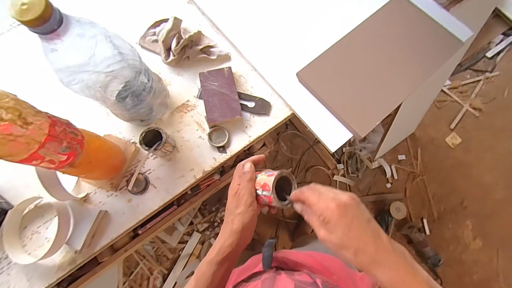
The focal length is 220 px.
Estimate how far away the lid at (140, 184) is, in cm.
46.8
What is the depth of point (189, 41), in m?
0.518
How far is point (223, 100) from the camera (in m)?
0.498
